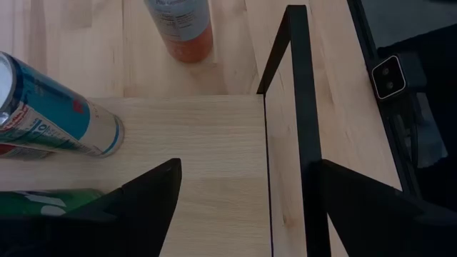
Q: How far is the Red Bull can at pixel (51, 121) from the fingertips, broken down into sideways, up-down and forward-back? Answer in centimetres.
A: Left: 13.3 cm; up: 0.7 cm; forward: 5.3 cm.
Q: How far is it, along the gripper's heading, from the fingertips to the green can at pixel (48, 203)? Answer in centimetres.
A: About 3.4 cm.
Q: left or right to line up w/ the green can at pixel (48, 203)?
A: Left.
